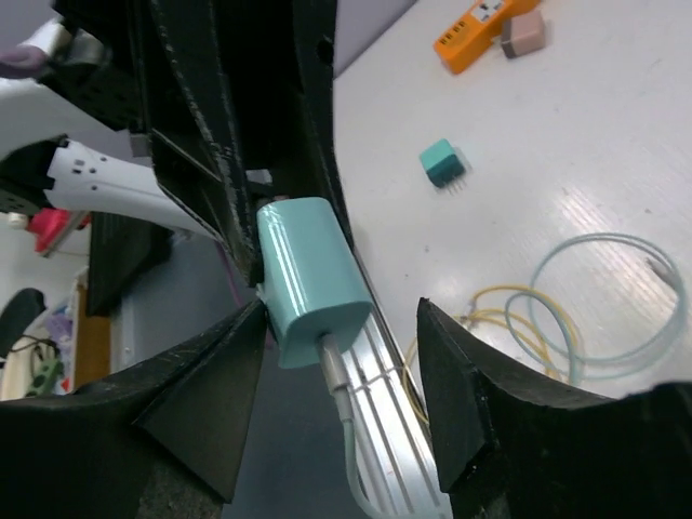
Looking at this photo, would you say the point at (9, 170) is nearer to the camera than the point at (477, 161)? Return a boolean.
True

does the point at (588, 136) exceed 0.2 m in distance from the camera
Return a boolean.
True

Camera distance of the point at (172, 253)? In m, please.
0.86

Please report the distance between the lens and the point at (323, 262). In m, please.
0.13

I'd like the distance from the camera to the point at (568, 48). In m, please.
0.49

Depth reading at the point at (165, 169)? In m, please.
0.18

